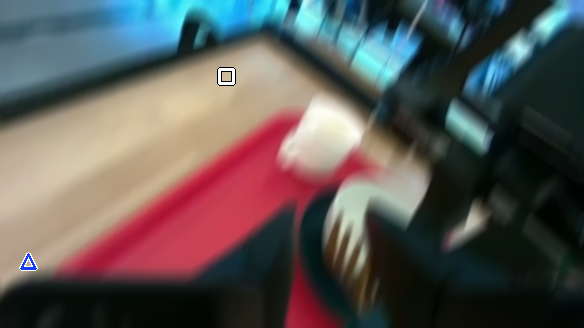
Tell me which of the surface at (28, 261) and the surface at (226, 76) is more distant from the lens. The surface at (226, 76)
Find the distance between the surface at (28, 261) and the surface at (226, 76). 39 cm
